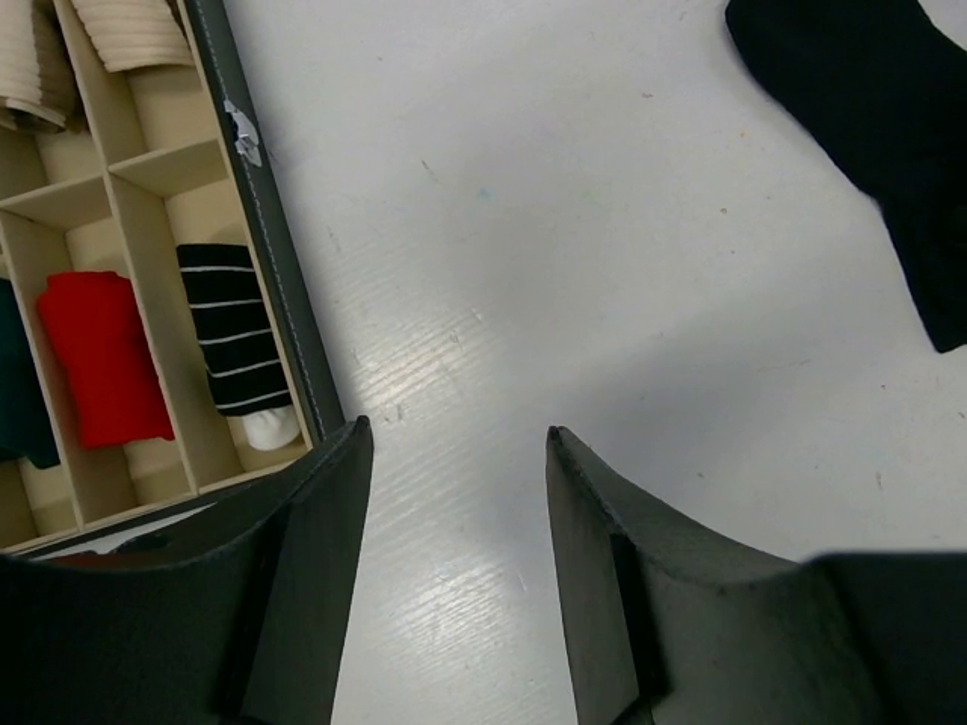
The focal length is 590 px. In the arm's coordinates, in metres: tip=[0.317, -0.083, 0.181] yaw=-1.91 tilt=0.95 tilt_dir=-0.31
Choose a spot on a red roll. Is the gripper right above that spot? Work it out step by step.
Red roll: pixel (88, 308)
Going straight down, the gripper lands at: (483, 422)
Gap right in the picture ≈ -0.188 m
Gap up in the picture ≈ 0.053 m
Picture right, in the arm's axes = (cos(yaw), sin(yaw)) = (cos(-1.91), sin(-1.91)) = (-0.333, -0.943)
Picture up, in the arm's axes = (-sin(yaw), cos(yaw)) = (0.943, -0.333)
Move = gap right × picture right + gap up × picture up = -0.188 × (-0.333, -0.943) + 0.053 × (0.943, -0.333) = (0.113, 0.160) m
Goal = tip + move = (0.317, -0.083) + (0.113, 0.160) = (0.430, 0.077) m
Distance to move = √(0.113² + 0.160²) = 0.196 m
Lined up (within 0.02 m)? 0.196 ≥ 0.02, so no
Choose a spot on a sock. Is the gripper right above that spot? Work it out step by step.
Sock: pixel (865, 71)
Going straight down, the gripper lands at: (483, 422)
Gap right in the picture ≈ 0.203 m
Gap up in the picture ≈ 0.188 m
Picture right, in the arm's axes = (cos(yaw), sin(yaw)) = (cos(-1.91), sin(-1.91)) = (-0.333, -0.943)
Picture up, in the arm's axes = (-sin(yaw), cos(yaw)) = (0.943, -0.333)
Move = gap right × picture right + gap up × picture up = 0.203 × (-0.333, -0.943) + 0.188 × (0.943, -0.333) = (0.110, -0.254) m
Goal = tip + move = (0.317, -0.083) + (0.110, -0.254) = (0.427, -0.337) m
Distance to move = √(0.110² + (-0.254)²) = 0.277 m
Lined up (within 0.02 m)? 0.277 ≥ 0.02, so no
